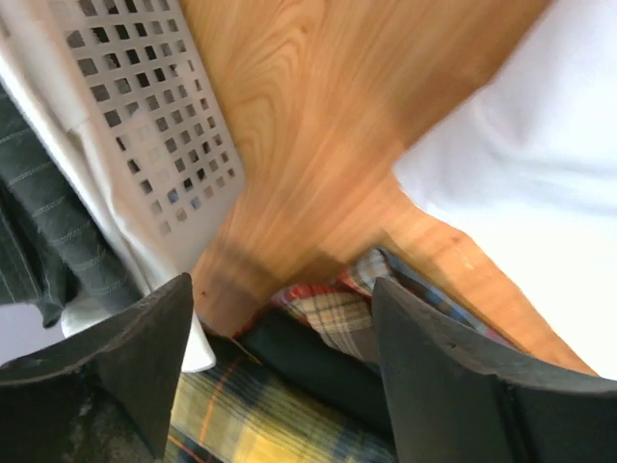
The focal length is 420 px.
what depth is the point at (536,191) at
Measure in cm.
Roughly 16.1 cm from the viewpoint.
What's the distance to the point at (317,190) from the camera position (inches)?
About 9.8 in from the camera.
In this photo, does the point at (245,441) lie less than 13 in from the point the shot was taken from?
Yes.
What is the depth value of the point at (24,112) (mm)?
Maybe 116 mm.
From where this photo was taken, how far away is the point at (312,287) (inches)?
About 10.0 in from the camera.
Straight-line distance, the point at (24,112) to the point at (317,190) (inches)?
Just about 6.2 in.
